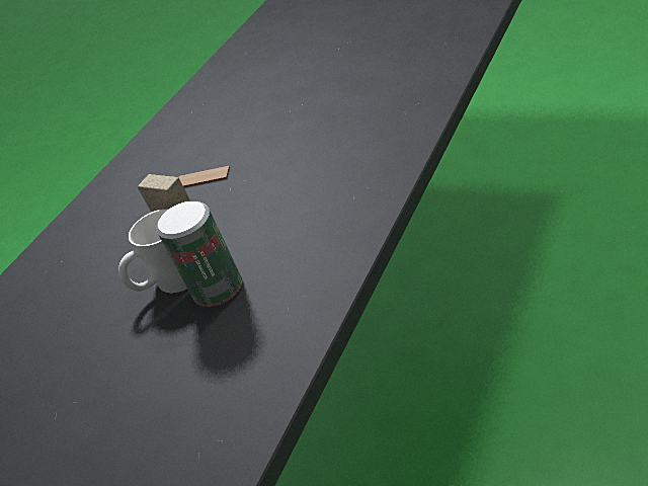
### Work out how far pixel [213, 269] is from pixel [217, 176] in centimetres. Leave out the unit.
29.1

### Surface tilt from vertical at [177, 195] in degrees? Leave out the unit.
0

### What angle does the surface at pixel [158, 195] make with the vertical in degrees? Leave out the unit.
0

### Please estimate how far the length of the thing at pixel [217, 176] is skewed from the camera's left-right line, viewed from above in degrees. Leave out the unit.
2

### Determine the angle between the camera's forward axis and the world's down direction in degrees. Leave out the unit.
51

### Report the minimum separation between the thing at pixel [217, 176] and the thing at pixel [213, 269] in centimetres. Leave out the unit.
21.6

